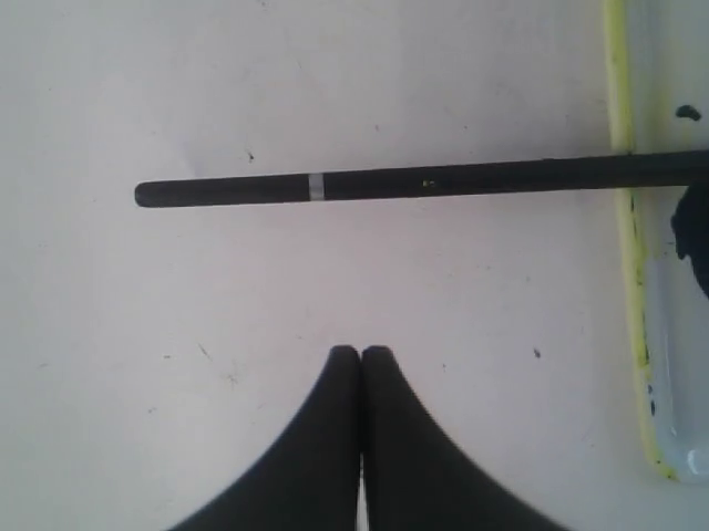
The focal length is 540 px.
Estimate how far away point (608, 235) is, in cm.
22.6
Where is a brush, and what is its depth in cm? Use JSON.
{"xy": [421, 181], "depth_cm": 18.4}
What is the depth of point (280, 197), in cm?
18.1
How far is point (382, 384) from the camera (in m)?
0.097
